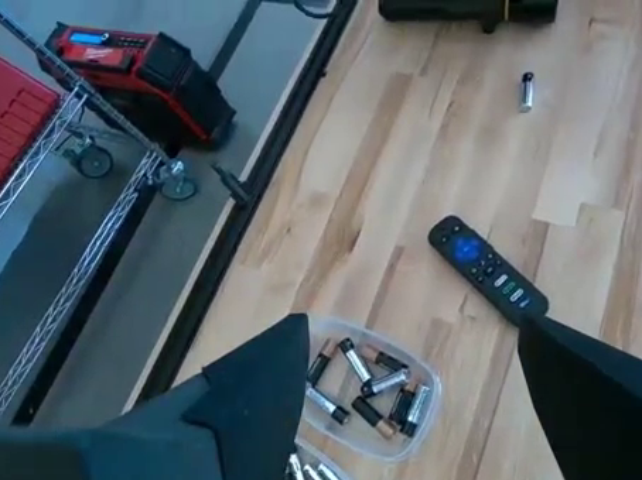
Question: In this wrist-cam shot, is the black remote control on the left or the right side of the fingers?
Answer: right

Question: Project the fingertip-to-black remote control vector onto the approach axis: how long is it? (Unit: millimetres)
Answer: 336 millimetres

